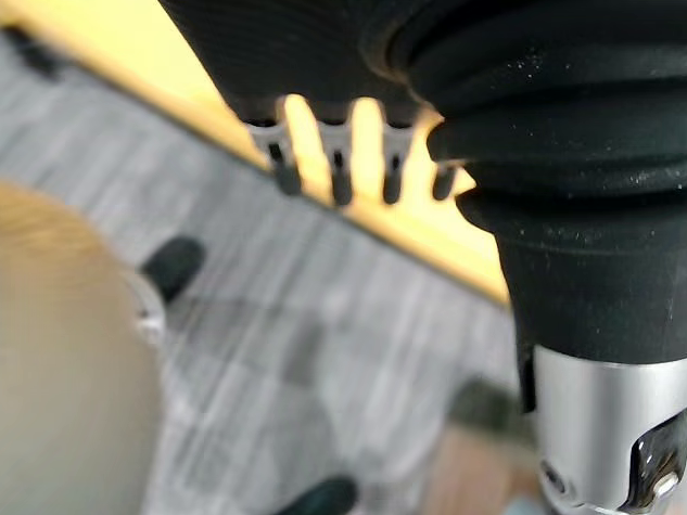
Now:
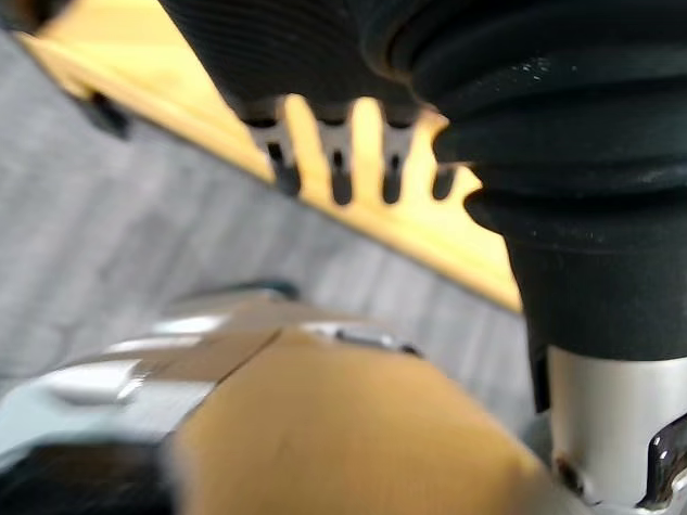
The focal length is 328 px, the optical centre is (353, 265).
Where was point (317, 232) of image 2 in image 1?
[250, 179]
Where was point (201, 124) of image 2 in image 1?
[104, 38]
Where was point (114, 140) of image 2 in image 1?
[39, 74]
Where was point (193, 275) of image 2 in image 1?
[116, 213]
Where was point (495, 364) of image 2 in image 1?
[425, 317]
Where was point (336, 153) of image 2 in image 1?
on the gripper
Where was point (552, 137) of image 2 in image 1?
on the gripper
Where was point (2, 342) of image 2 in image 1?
out of view
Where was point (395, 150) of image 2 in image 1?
on the gripper
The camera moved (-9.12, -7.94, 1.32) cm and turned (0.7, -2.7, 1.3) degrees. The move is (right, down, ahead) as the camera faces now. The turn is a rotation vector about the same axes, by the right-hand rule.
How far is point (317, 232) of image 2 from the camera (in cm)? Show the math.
Match in image 1: (250, 179)
Lens distortion: small
With the camera's turn undone = (250, 179) rotated by (-0.7, 2.7, -1.3) degrees = (265, 187)
Shift in x = 265 - 317 = -52 px
Pixels from centre = 265 - 353 = -88 px
Depth = (focal length * move right - pixels from centre * move ahead) / shift = (328 * (-9.12) - (-88) * 1.32) / (-52) = (-2991.36 - (-116.16)) / (-52) = -2875.2 / (-52) = 55.3 cm
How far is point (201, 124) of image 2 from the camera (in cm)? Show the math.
Match in image 1: (104, 38)
Lens distortion: small
With the camera's turn undone = (104, 38) rotated by (-0.7, 2.7, -1.3) degrees = (125, 57)
Shift in x = 125 - 201 = -76 px
Pixels from centre = 125 - 353 = -228 px
Depth = (focal length * move right - pixels from centre * move ahead) / shift = (328 * (-9.12) - (-228) * 1.32) / (-76) = (-2991.36 - (-300.96)) / (-76) = -2690.4 / (-76) = 35.4 cm
